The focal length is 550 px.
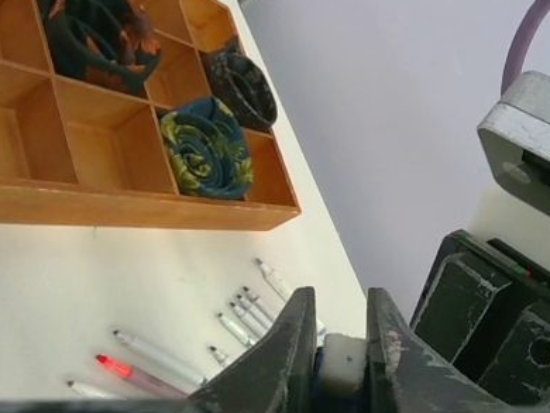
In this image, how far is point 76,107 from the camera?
0.431 m

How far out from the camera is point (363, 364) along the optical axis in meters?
0.109

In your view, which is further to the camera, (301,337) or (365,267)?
(365,267)

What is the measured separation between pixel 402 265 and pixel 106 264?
1.469ft

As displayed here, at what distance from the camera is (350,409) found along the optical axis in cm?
10.5

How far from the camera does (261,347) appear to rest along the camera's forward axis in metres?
0.101

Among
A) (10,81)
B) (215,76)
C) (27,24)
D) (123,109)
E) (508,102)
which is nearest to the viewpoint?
(508,102)

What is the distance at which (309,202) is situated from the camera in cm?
69.8

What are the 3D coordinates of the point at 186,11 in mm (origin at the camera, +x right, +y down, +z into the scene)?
(-93, -209, 617)

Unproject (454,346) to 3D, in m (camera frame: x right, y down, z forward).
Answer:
(0.057, 0.045, 0.168)

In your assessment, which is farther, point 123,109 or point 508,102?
point 123,109

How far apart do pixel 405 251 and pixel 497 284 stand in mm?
592

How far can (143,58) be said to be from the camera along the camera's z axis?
452 mm

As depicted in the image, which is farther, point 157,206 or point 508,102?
point 157,206

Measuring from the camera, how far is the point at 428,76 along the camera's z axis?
2.354ft

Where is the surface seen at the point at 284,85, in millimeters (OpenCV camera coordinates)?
(16, -181, 838)

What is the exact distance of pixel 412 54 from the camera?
72.8 cm

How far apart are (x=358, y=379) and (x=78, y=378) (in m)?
0.299

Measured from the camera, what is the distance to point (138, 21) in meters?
0.457

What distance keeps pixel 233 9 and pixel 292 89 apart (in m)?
0.140

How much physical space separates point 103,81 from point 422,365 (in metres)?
0.379

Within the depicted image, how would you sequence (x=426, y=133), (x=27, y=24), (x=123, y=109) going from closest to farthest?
(x=27, y=24)
(x=123, y=109)
(x=426, y=133)

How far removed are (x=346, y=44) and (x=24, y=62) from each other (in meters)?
0.481
